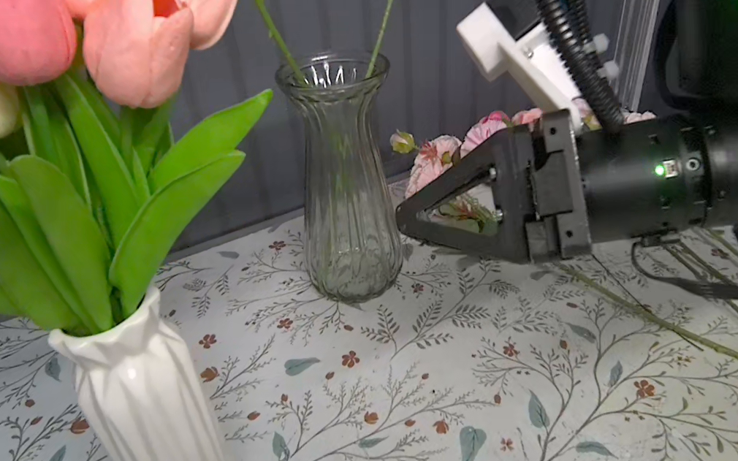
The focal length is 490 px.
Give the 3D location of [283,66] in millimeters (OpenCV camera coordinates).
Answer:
(-71, -128, 405)

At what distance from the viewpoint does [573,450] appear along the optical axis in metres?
0.362

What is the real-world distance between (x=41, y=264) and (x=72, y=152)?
0.047 m

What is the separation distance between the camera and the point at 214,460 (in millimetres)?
308

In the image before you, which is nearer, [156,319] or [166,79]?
[166,79]

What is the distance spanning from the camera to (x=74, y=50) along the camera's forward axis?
0.172 m

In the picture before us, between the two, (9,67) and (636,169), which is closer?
(9,67)

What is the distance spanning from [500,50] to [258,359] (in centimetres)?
32.8

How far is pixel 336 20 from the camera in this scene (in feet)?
1.886

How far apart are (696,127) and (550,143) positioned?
0.227 ft

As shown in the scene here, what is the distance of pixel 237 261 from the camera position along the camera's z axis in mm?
567

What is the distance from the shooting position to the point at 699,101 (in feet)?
0.701

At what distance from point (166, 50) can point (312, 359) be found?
1.072 feet

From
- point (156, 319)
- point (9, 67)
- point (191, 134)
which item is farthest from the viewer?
point (156, 319)

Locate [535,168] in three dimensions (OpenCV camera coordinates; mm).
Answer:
(80, -28, 235)

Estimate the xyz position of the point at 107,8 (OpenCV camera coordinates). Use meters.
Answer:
(-0.090, -0.071, 0.166)

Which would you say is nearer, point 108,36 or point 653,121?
point 108,36

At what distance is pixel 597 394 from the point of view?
39.5 centimetres

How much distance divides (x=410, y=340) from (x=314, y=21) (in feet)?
1.162

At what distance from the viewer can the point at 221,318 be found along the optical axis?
0.499 meters

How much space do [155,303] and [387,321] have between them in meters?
0.262

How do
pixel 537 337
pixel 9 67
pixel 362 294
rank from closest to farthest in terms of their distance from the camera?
pixel 9 67
pixel 537 337
pixel 362 294

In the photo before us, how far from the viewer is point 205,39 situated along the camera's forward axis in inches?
7.94
